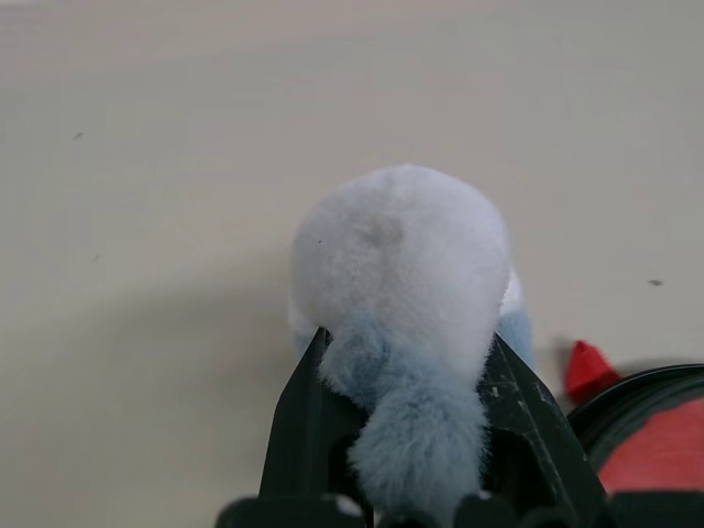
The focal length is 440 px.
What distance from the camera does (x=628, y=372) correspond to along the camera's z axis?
6.94 inches

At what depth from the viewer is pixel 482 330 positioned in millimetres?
70

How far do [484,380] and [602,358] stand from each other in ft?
0.457

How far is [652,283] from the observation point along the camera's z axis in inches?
7.86

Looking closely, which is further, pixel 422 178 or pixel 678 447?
pixel 678 447

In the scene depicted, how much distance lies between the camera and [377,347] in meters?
0.066

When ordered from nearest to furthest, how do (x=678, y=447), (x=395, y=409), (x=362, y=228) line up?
(x=395, y=409)
(x=362, y=228)
(x=678, y=447)

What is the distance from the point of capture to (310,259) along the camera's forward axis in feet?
0.286

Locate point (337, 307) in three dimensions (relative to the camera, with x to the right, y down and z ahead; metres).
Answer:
(-0.003, 0.008, 0.078)

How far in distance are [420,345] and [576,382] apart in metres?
0.140

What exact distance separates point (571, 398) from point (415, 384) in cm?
14.0

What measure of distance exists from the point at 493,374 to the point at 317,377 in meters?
0.028

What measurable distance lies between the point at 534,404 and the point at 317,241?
0.159ft

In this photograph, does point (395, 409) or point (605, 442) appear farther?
point (605, 442)

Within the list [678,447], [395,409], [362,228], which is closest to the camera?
[395,409]

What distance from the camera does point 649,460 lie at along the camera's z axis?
15.2cm

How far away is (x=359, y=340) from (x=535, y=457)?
0.096 ft

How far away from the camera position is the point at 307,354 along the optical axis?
7.5cm

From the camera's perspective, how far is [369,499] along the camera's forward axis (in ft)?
0.187

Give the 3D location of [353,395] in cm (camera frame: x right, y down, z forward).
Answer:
(0.0, 2.0, 6.5)

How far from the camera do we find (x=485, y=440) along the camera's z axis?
6.1cm

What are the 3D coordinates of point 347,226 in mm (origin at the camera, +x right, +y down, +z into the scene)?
(-1, -7, 83)

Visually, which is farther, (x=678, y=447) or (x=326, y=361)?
(x=678, y=447)
